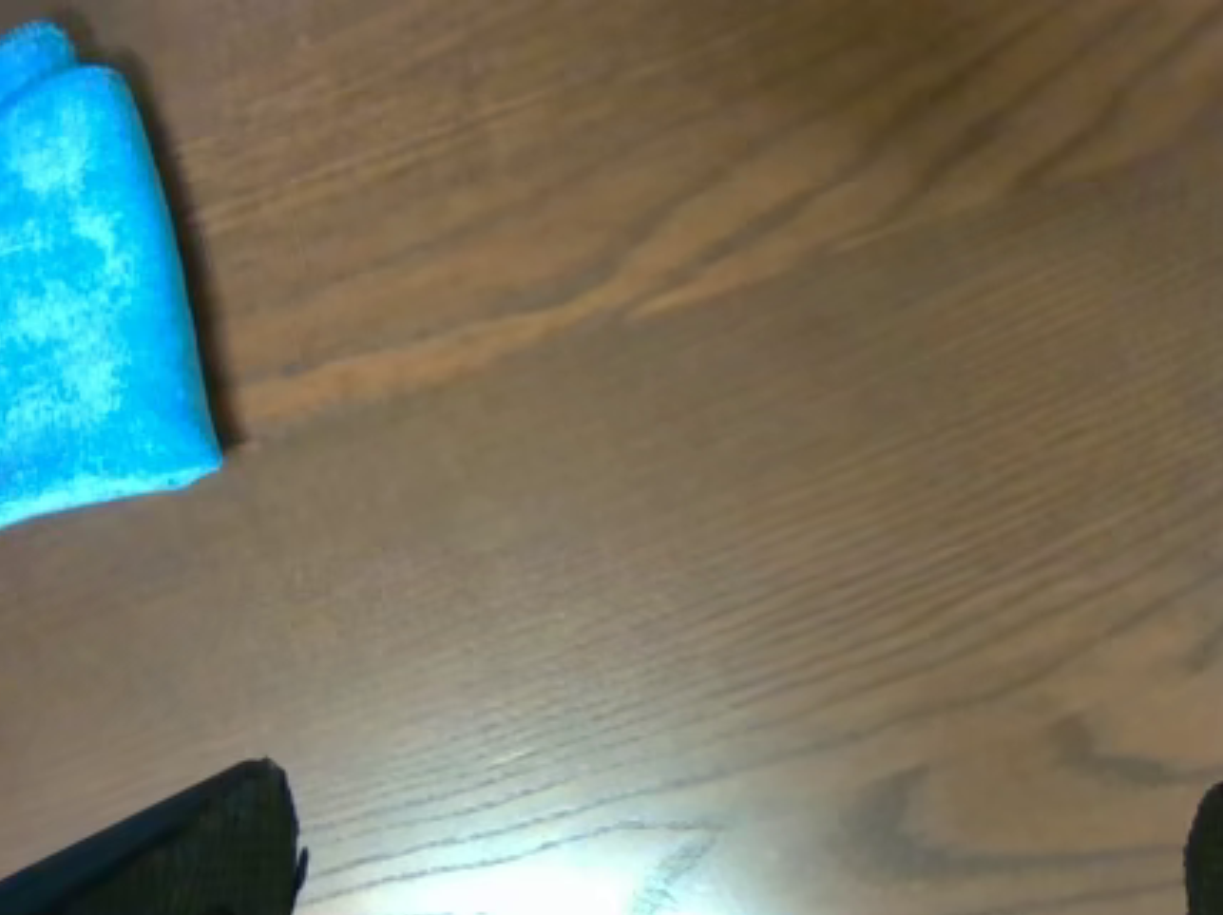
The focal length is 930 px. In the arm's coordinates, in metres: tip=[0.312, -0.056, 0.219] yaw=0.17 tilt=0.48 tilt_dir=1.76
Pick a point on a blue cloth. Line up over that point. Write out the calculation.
Blue cloth: at (21, 403)
Where the gripper would land: (746, 642)
Offset right in the image ≈ -0.246 m
Offset up in the image ≈ 0.081 m
Image right, in the arm's axes = (cos(yaw), sin(yaw)) = (cos(0.17), sin(0.17)) = (0.986, 0.169)
Image up, in the arm's axes = (-sin(yaw), cos(yaw)) = (-0.169, 0.986)
Move = offset right × image right + offset up × image up = -0.246 × (0.986, 0.169) + 0.081 × (-0.169, 0.986) = (-0.256, 0.038) m
Target = tip + move = (0.312, -0.056) + (-0.256, 0.038) = (0.056, -0.018) m
Length of the move = √((-0.256)² + 0.038²) = 0.259 m
Lined up already (within 0.02 m)? 0.259 ≥ 0.02, so no
